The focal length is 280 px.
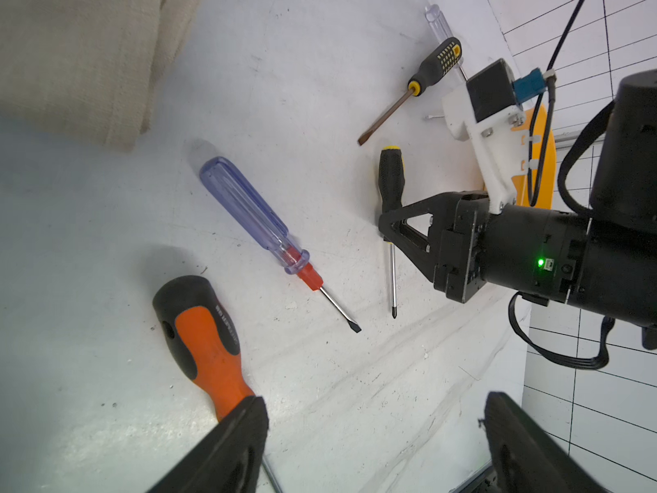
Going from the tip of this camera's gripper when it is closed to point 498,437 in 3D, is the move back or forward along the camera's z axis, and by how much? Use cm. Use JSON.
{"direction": "back", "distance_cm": 1.7}

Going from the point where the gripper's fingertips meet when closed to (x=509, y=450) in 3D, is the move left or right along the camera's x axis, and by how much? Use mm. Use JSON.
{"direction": "right", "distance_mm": 37}

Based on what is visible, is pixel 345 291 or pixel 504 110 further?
pixel 345 291

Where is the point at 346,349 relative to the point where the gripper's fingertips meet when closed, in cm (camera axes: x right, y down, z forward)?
(0.5, 3.7, 15.8)

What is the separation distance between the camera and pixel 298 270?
19.9 cm

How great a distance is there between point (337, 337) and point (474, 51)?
1.446ft

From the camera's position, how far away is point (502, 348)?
20.32 inches

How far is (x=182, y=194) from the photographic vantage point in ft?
0.556

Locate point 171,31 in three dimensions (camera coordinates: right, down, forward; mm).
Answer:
(-75, -97, 146)

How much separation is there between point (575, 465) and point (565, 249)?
0.128 meters

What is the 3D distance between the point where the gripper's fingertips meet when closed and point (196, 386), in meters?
0.127

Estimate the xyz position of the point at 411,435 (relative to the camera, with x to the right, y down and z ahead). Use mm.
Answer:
(101, 213, 322)

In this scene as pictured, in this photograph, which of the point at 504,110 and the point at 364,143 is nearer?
the point at 504,110

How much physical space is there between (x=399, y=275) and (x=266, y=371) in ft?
0.535

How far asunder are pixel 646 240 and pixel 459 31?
0.367m

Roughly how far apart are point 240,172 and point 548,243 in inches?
7.49

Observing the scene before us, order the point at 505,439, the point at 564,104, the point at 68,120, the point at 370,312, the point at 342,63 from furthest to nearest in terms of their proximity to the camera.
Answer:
the point at 564,104
the point at 370,312
the point at 342,63
the point at 68,120
the point at 505,439

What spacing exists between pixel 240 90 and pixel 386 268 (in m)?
0.190

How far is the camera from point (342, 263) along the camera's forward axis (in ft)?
0.805

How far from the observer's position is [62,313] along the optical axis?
0.143 metres

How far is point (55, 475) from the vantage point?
5.66 inches

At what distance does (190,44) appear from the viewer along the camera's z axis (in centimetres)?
16.9

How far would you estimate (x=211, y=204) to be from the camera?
17.9cm

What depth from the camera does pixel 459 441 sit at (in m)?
0.408

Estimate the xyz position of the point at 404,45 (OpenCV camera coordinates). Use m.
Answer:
(0.083, -0.201, 0.288)

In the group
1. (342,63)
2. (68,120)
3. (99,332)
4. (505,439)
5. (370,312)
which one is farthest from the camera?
(370,312)
